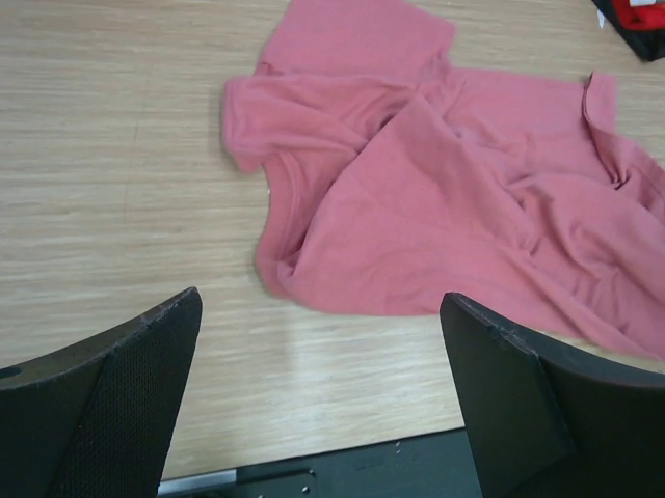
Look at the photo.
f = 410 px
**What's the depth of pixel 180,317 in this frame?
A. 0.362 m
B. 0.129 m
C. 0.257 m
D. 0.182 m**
B

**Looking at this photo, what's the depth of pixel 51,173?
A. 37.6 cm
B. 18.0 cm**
A

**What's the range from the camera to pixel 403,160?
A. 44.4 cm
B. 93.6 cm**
A

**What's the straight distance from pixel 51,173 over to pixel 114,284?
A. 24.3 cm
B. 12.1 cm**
B

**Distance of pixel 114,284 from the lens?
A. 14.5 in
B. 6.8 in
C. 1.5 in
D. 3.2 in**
A

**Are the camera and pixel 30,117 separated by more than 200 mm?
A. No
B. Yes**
B

